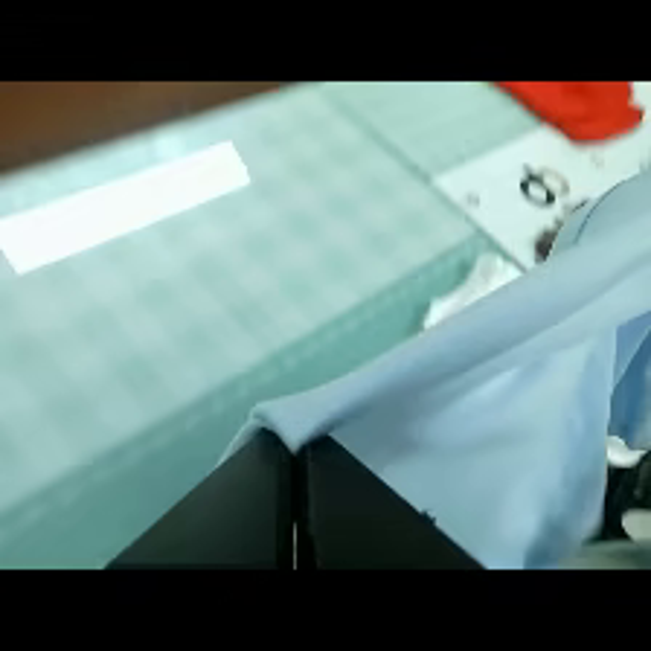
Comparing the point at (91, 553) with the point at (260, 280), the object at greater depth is the point at (260, 280).
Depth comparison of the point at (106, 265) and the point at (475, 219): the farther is the point at (475, 219).
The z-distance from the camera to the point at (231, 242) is 32.2 in.
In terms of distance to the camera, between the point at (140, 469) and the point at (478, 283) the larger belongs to the point at (478, 283).
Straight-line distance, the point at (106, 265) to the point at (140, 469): 9.2 in.
